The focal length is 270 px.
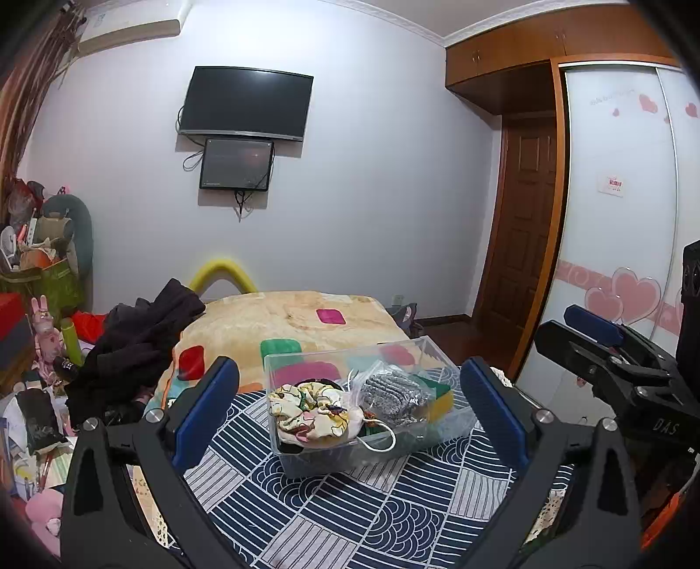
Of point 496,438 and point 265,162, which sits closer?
point 496,438

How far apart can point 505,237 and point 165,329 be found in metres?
2.360

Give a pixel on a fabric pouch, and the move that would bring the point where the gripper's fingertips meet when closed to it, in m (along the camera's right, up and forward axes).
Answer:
[312, 413], offset (-0.036, -0.088, 0.099)

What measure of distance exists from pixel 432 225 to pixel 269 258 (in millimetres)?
1219

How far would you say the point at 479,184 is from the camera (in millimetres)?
2047

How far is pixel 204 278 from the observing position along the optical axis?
4.693 ft

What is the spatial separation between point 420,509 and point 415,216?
1.869m

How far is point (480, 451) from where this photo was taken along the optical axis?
28.3 cm

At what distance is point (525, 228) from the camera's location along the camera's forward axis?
5.904 feet

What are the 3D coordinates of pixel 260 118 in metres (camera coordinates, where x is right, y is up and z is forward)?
(-0.498, 0.905, 1.225)

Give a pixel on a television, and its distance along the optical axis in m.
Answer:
(244, 102), 1.156 m

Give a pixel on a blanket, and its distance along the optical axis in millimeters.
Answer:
[280,320], 763 millimeters

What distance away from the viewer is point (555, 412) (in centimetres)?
67.6

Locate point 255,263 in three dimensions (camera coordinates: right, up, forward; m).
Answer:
(-0.572, 0.116, 1.547)

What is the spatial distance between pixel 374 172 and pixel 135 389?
5.583 ft

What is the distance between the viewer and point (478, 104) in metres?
1.777

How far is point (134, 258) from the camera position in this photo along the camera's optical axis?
47.66 inches

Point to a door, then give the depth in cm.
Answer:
(520, 227), 183.9 cm

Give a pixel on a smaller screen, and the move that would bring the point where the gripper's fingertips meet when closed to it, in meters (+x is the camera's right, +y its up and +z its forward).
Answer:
(236,163), offset (-0.616, 0.674, 1.127)

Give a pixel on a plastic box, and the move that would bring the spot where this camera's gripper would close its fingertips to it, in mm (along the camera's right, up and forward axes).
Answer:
(350, 363), offset (-1, -87, 260)

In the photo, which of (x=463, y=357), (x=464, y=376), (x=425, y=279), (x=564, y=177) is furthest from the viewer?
(x=425, y=279)

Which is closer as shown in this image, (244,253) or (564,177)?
(564,177)

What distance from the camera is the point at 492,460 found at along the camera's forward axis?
0.869ft
